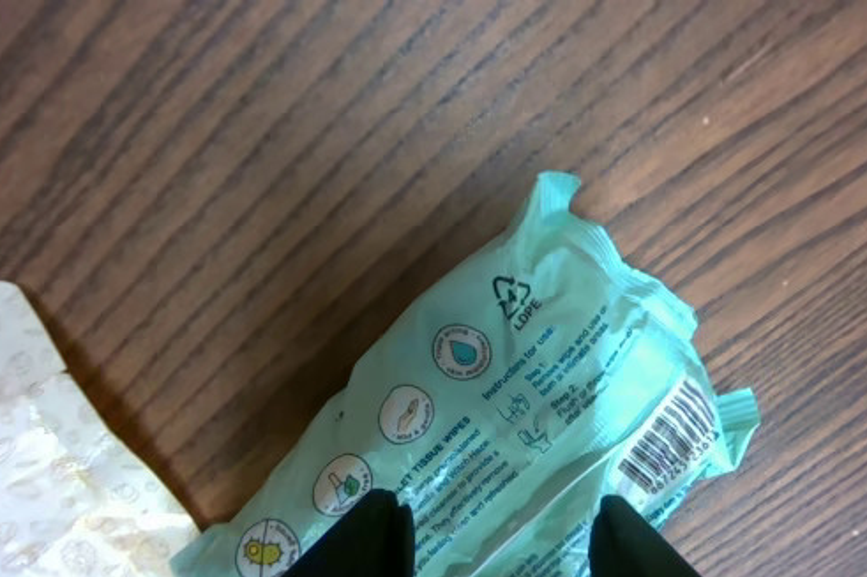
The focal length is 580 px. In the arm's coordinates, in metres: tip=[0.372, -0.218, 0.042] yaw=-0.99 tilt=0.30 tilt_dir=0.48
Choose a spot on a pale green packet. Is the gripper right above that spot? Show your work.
Pale green packet: at (528, 404)
Where the gripper would land: (490, 474)
Offset right in the image ≈ 0.007 m
Offset up in the image ≈ 0.014 m
Image right, in the arm's axes = (cos(yaw), sin(yaw)) = (cos(-0.99), sin(-0.99)) = (0.549, -0.836)
Image up, in the arm's axes = (-sin(yaw), cos(yaw)) = (0.836, 0.549)
Move = offset right × image right + offset up × image up = 0.007 × (0.549, -0.836) + 0.014 × (0.836, 0.549) = (0.016, 0.002) m
Target = tip + move = (0.372, -0.218) + (0.016, 0.002) = (0.388, -0.216) m
Distance to move = √(0.016² + 0.002²) = 0.016 m
Lined up (within 0.02 m)? 0.016 < 0.02, so yes
